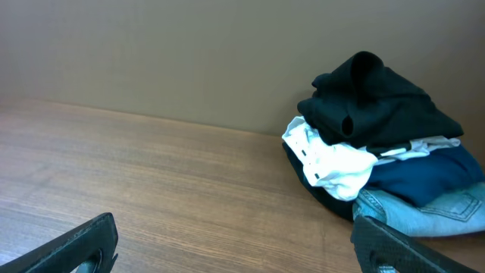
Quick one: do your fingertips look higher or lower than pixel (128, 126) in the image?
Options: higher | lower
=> lower
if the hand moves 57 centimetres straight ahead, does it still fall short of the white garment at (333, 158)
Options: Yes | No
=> No
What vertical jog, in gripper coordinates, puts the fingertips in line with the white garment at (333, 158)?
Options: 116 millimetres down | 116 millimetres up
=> 116 millimetres down
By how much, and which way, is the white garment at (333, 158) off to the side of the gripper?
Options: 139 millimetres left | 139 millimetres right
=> 139 millimetres right
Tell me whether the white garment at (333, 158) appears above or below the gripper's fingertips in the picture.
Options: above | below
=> above
